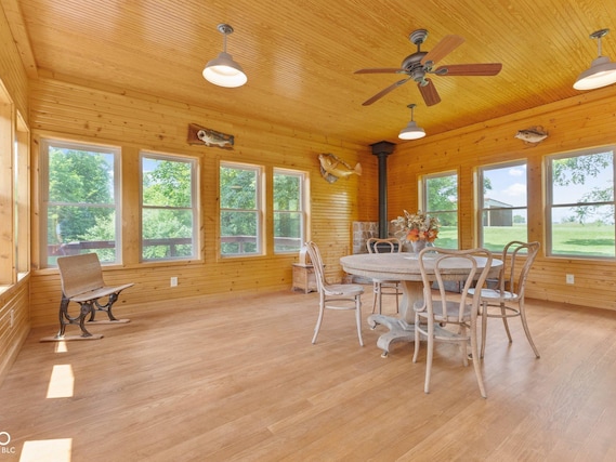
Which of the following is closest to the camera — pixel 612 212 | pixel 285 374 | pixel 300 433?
pixel 300 433

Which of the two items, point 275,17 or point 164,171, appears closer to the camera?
point 275,17

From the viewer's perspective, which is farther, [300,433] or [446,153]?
[446,153]

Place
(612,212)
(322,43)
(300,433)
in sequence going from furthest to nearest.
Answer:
(612,212) > (322,43) > (300,433)

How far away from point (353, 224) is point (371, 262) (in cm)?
378

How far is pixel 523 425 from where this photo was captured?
1.66 meters

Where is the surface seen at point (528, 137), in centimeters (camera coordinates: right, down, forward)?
(324, -136, 453)

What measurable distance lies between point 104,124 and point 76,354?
2.69 meters

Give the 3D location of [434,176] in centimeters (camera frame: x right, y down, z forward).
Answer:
(245, -104, 597)

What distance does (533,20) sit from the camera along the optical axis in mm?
2672

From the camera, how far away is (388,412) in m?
1.80

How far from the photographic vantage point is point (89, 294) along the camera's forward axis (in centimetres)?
322

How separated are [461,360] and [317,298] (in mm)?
2540

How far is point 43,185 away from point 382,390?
163 inches

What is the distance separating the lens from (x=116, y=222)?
4.02 meters

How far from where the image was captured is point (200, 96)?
423 cm

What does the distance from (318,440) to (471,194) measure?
496 cm

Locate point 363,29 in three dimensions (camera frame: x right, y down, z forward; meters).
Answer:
(0.50, -1.80, 2.79)

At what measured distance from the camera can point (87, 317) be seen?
3742mm

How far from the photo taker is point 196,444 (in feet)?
5.11

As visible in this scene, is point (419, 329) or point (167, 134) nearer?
point (419, 329)

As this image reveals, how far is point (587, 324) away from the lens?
11.1 feet

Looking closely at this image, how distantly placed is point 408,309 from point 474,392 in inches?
41.3
